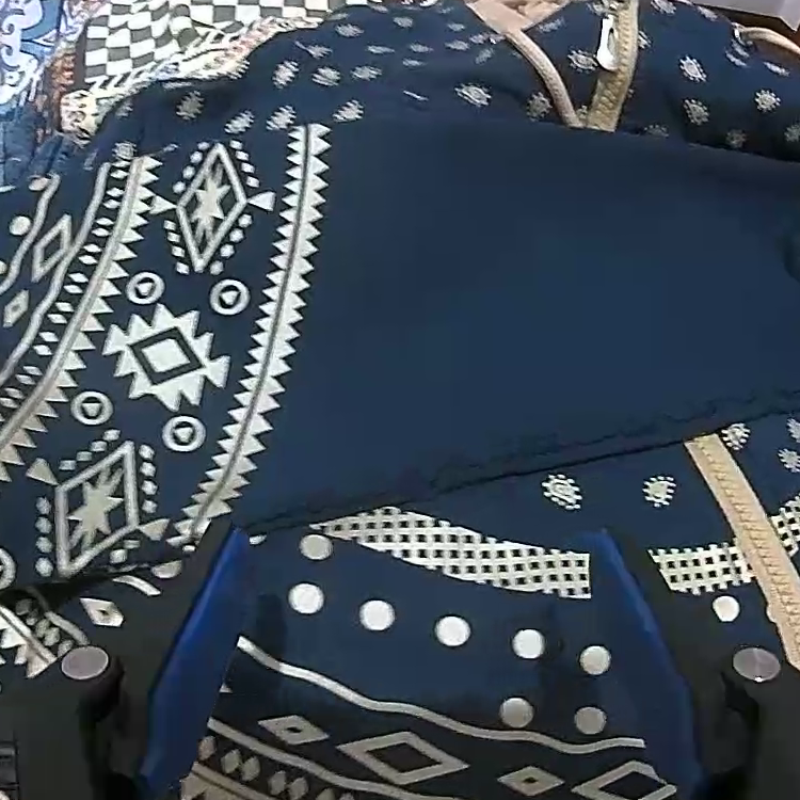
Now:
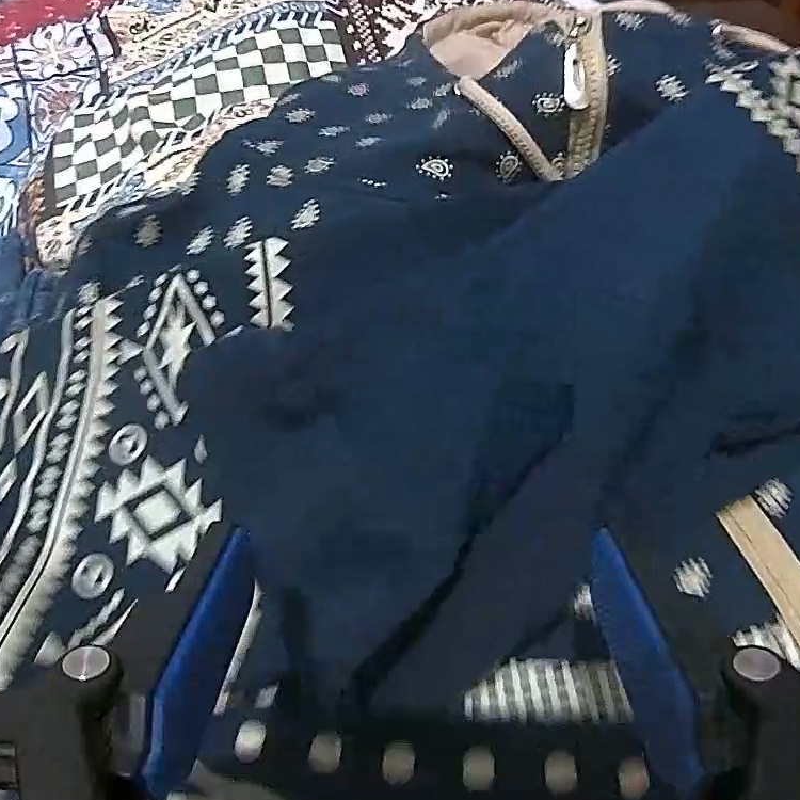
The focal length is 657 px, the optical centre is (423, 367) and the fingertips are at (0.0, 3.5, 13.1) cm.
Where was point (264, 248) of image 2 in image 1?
[307, 131]
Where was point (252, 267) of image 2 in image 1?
[293, 143]
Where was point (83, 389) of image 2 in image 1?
[109, 234]
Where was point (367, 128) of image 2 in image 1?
[410, 53]
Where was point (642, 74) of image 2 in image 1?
[668, 52]
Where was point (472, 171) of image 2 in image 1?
[506, 103]
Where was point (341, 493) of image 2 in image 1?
[360, 359]
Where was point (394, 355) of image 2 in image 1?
[416, 244]
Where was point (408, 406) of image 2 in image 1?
[425, 289]
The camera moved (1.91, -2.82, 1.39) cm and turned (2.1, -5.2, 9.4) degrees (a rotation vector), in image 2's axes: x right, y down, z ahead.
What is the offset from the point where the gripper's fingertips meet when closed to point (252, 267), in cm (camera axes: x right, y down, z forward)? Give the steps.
In image 1: (293, 143)
Lens distortion: small
With the camera's turn undone = (293, 143) rotated by (-2.1, 5.2, -9.4) degrees = (323, 191)
Disparity in y = 191 - 267 = -76 px
Pixels from centre = 191 - 367 = -176 px
Depth = (focal length * move down - pixels from centre * move ahead) / disparity = (657 * (-2.82) - (-176) * 1.39) / (-76) = (-1852.74 - (-244.64)) / (-76) = -1608.1 / (-76) = 21.2 cm
Right of the camera ≈ -5.7 cm
Down from the camera ≈ -3.3 cm
From the fingertips = (right, down, depth) - fingertips = (-5.7, -3.3, 21.2) - (0.0, 3.5, 13.1) = (-5.7, -6.8, 8.1) cm
Between the fingers? no
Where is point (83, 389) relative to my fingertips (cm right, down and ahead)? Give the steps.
In image 1: (109, 234)
Lens distortion: large, but it has little effect on this depth
With the camera's turn undone = (109, 234) rotated by (-2.1, 5.2, -9.4) degrees = (166, 309)
Disparity in x = 166 - 83 = 83 px
Pixels from centre = 166 - 423 = -257 px
Depth = (focal length * move right - pixels from centre * move ahead) / disparity = (657 * 1.91 - (-257) * 1.39) / 83 = (1254.87 - (-357.23)) / 83 = 1612.1 / 83 = 19.4 cm
Right of the camera ≈ -11.1 cm
Down from the camera ≈ 0.7 cm
From the fingertips = (right, down, depth) - fingertips = (-11.1, 0.7, 19.4) - (0.0, 3.5, 13.1) = (-11.1, -2.8, 6.3) cm
Between the fingers? no
